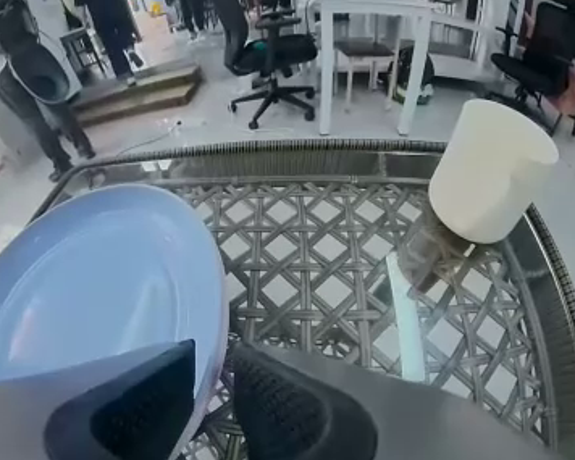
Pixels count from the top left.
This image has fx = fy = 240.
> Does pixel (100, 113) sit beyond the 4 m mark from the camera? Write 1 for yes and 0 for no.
0
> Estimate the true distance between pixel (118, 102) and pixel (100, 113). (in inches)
approx. 8.8 in
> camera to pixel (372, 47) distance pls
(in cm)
approx. 142.3 cm
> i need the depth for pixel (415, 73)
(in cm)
approx. 116.4 cm
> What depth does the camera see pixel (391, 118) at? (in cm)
approx. 156.6 cm
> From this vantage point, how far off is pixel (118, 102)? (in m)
approx. 1.946 m
